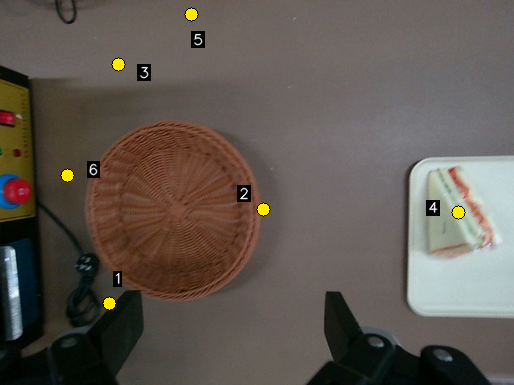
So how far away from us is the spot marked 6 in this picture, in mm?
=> 568 millimeters
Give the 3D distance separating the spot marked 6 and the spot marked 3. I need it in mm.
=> 221 millimeters
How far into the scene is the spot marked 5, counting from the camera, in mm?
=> 528 millimeters
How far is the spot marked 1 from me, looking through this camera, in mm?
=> 578 millimeters
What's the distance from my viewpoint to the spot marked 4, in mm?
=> 465 millimeters
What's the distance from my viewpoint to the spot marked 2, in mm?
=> 540 millimeters
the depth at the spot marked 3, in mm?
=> 546 millimeters
